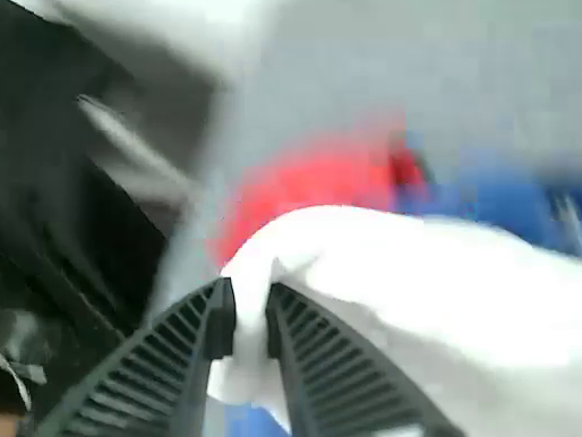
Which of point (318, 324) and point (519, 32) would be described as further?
point (519, 32)

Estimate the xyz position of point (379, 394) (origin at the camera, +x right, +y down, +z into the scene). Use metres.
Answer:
(0.015, 0.030, 0.089)

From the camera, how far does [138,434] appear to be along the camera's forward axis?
81mm

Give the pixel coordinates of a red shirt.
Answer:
(313,186)

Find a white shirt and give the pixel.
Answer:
(448, 305)

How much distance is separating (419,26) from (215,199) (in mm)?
227

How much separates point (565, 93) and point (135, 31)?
22.35 inches

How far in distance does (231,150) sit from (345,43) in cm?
14.0

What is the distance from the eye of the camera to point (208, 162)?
48.7 centimetres

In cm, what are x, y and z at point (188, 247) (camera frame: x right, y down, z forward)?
(-9.2, 2.6, 45.8)

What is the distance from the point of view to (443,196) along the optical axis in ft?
1.034

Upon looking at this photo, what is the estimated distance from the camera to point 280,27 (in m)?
0.496

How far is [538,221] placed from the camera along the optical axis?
29.8cm

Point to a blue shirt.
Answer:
(505, 197)

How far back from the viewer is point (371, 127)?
406mm

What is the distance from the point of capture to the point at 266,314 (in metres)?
0.123

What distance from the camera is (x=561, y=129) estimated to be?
334 millimetres

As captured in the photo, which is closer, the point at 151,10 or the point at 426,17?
the point at 426,17

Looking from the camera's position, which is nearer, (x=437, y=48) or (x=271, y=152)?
(x=437, y=48)

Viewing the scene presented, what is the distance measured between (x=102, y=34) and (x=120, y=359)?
737 millimetres
